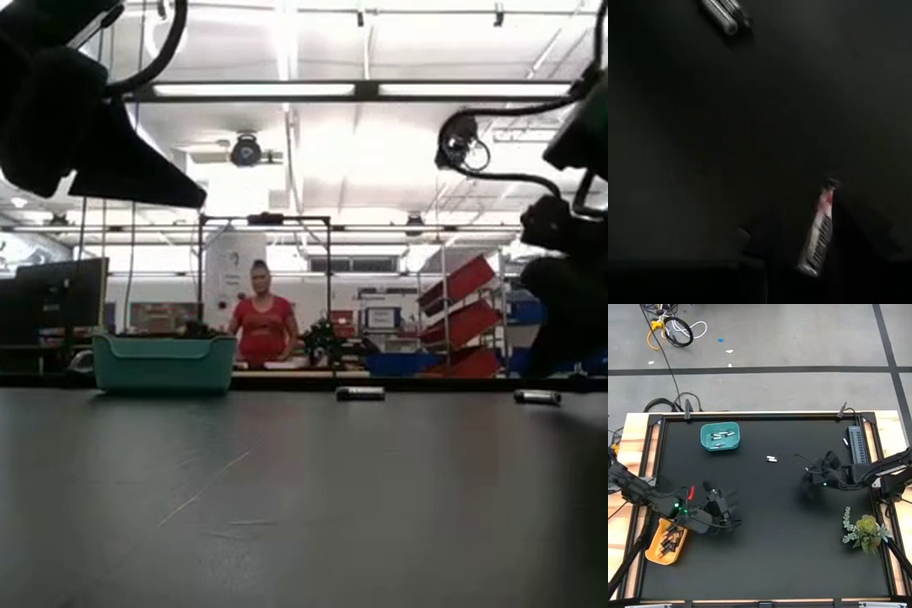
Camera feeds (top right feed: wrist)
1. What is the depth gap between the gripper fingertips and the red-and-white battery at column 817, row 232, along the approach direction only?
0.9 centimeters
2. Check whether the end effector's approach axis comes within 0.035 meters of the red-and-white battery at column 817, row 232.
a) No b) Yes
b)
